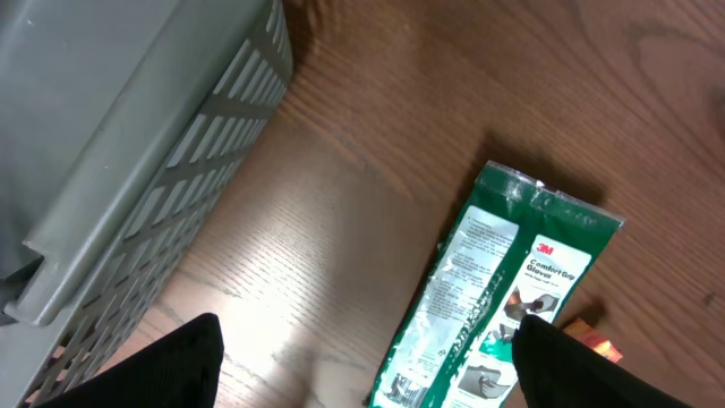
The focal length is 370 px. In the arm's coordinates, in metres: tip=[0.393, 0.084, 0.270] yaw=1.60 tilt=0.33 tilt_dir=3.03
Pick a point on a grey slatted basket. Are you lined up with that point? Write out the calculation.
Grey slatted basket: pixel (57, 346)
Spot straight below the gripper: (351, 201)
Offset right in the picture ≈ -0.136 m
Offset up in the picture ≈ -0.041 m
Picture right, in the arm's axes = (cos(yaw), sin(yaw)) = (cos(1.60), sin(1.60)) = (-0.029, 1.000)
Picture up, in the arm's axes = (-sin(yaw), cos(yaw)) = (-1.000, -0.029)
Move = offset right · picture right + offset up · picture up = -0.136 · (-0.029, 1.000) + (-0.041) · (-1.000, -0.029) = (0.045, -0.135) m
Goal = tip + move = (0.393, 0.084) + (0.045, -0.135) = (0.438, -0.051) m
Length of the move = √(0.045² + (-0.135)²) = 0.142 m
Lined up (within 0.02 m)? 0.142 ≥ 0.02, so no
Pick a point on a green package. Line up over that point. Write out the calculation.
Green package: pixel (529, 236)
Spot straight below the gripper: (351, 201)
Offset right in the picture ≈ 0.165 m
Offset up in the picture ≈ -0.027 m
Picture right, in the arm's axes = (cos(yaw), sin(yaw)) = (cos(1.60), sin(1.60)) = (-0.029, 1.000)
Picture up, in the arm's axes = (-sin(yaw), cos(yaw)) = (-1.000, -0.029)
Move = offset right · picture right + offset up · picture up = 0.165 · (-0.029, 1.000) + (-0.027) · (-1.000, -0.029) = (0.022, 0.166) m
Goal = tip + move = (0.393, 0.084) + (0.022, 0.166) = (0.415, 0.250) m
Length of the move = √(0.022² + 0.166²) = 0.167 m
Lined up to begin with (within 0.02 m)? 0.167 ≥ 0.02, so no
